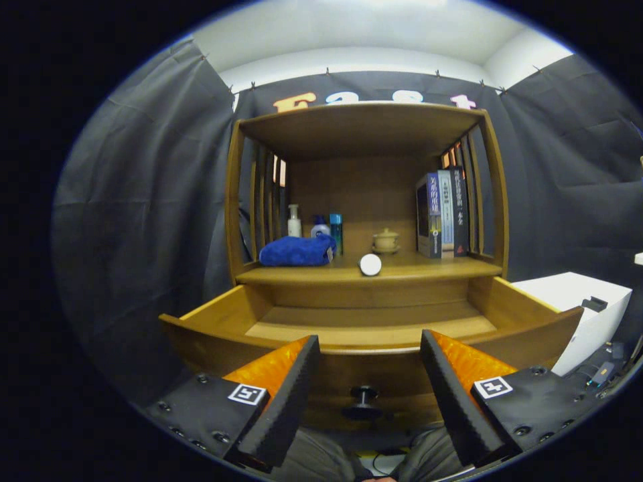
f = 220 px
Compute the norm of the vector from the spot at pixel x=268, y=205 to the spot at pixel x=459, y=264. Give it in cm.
55.1

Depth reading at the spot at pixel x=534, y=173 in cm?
95.3

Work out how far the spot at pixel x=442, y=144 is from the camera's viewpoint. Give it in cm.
57.4

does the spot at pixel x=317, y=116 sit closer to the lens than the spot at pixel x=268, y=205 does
yes

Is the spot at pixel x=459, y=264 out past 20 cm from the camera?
yes

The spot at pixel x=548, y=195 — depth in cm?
84.6

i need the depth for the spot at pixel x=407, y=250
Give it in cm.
72.5

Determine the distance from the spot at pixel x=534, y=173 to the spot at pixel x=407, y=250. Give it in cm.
139.5

